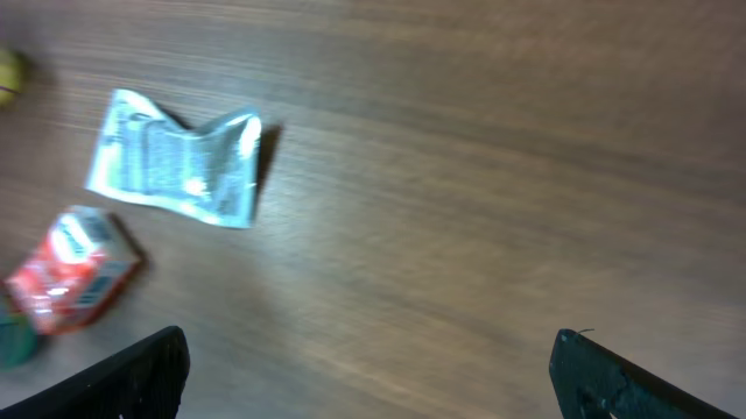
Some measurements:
- distance from camera to the packet @ (65, 281)?
(A) 48 centimetres
(B) 24 centimetres
- (B) 24 centimetres
- Where does the packet @ (65, 281) sit laterally compared with the fingertips?
(A) right: 20 centimetres
(B) left: 20 centimetres
- (B) left: 20 centimetres
